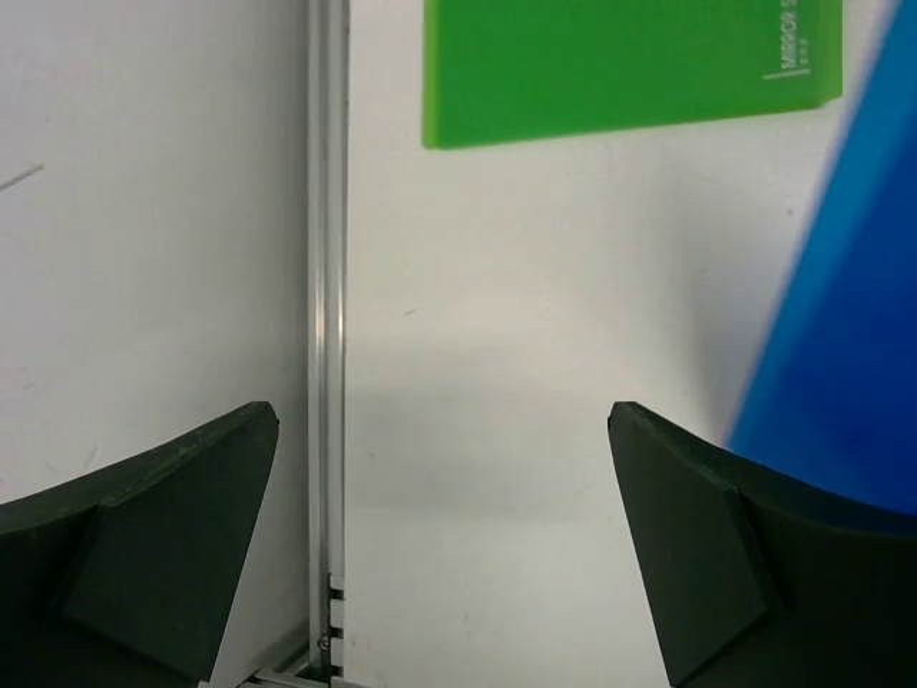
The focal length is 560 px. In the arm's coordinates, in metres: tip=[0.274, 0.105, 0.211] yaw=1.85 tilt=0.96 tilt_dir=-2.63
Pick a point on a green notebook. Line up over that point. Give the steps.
Green notebook: pixel (513, 68)
Spot straight below the gripper: (561, 390)
Gap right in the picture ≈ -0.027 m
Gap up in the picture ≈ 0.208 m
Picture right, in the arm's axes = (cos(yaw), sin(yaw)) = (cos(1.85), sin(1.85)) = (-0.276, 0.961)
Picture up, in the arm's axes = (-sin(yaw), cos(yaw)) = (-0.961, -0.276)
Move = gap right · picture right + gap up · picture up = -0.027 · (-0.276, 0.961) + 0.208 · (-0.961, -0.276) = (-0.192, -0.083) m
New position = tip + move = (0.274, 0.105) + (-0.192, -0.083) = (0.082, 0.022) m
Length of the move = √((-0.192)² + (-0.083)²) = 0.209 m
Lined up already (within 0.02 m)? 0.209 ≥ 0.02, so no
